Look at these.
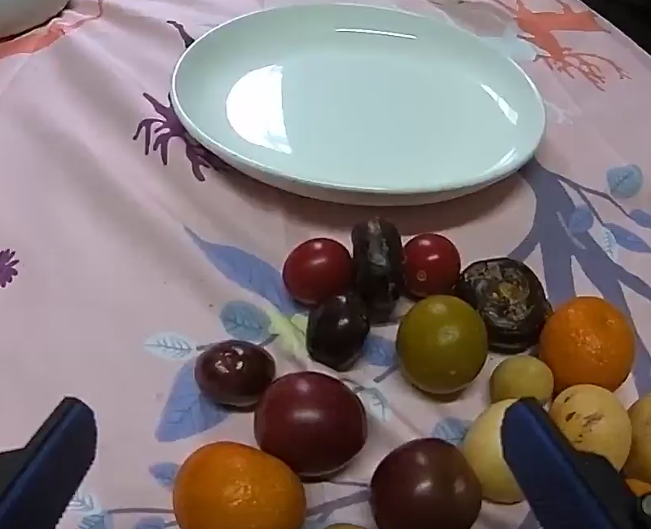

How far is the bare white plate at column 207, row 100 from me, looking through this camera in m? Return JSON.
{"result_m": 0.318}
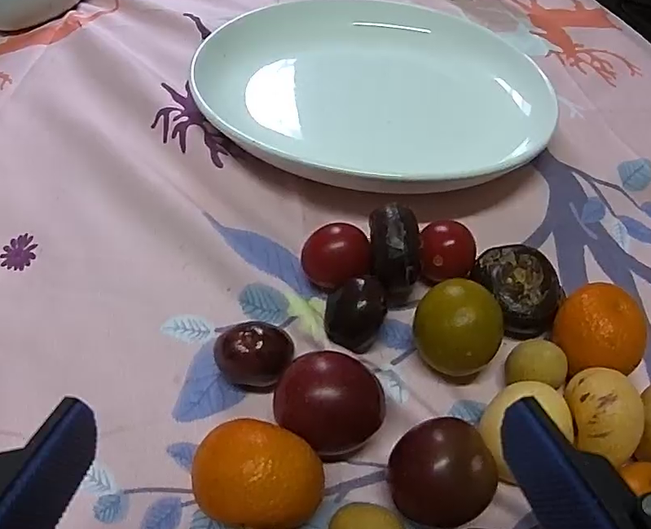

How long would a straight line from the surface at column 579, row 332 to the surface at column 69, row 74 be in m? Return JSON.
{"result_m": 0.421}
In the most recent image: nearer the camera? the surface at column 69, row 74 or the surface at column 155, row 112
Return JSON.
{"result": "surface at column 155, row 112"}
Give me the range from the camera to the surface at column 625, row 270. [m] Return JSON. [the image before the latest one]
{"result_m": 0.258}
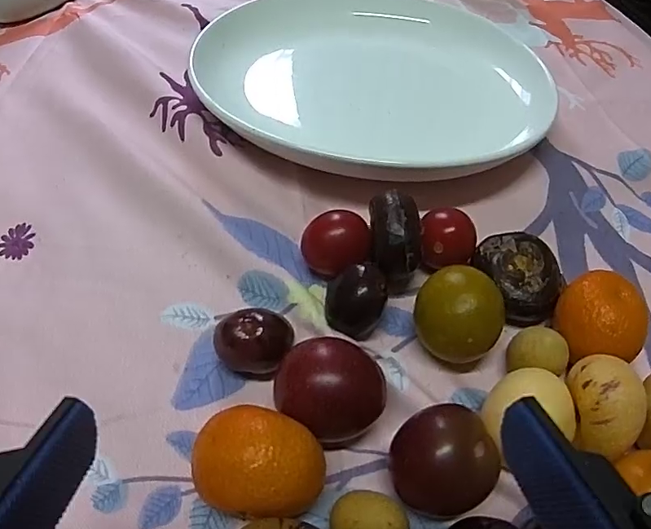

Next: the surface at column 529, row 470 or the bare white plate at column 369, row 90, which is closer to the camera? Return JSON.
{"result": "surface at column 529, row 470"}
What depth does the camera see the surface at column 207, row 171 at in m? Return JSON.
{"result_m": 0.278}
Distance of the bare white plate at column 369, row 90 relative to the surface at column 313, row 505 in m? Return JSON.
{"result_m": 0.270}
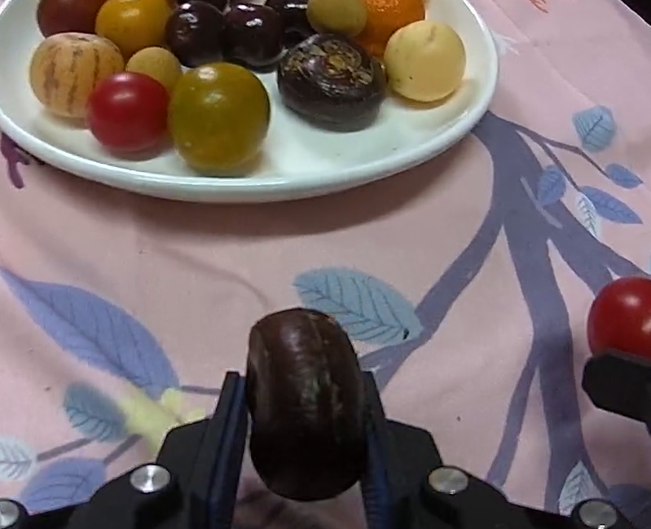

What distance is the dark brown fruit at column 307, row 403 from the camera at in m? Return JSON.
{"result_m": 0.092}
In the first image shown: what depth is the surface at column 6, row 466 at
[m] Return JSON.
{"result_m": 0.071}
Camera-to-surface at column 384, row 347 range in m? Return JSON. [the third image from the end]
{"result_m": 0.219}
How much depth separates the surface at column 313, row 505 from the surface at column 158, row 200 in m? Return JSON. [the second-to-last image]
{"result_m": 0.094}
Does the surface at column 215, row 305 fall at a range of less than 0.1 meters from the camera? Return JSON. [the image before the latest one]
{"result": false}
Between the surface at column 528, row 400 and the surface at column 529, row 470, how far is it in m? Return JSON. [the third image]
{"result_m": 0.017}
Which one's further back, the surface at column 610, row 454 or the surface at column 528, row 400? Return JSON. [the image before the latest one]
{"result": "surface at column 610, row 454"}
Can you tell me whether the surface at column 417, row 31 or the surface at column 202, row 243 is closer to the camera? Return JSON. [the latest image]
{"result": "surface at column 202, row 243"}
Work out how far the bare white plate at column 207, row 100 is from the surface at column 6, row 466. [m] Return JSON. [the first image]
{"result_m": 0.288}
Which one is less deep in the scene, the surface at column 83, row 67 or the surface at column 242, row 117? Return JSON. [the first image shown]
{"result": "surface at column 242, row 117"}
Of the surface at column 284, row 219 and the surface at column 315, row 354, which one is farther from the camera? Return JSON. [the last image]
{"result": "surface at column 284, row 219"}
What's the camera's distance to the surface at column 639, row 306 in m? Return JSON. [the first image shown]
{"result_m": 0.240}
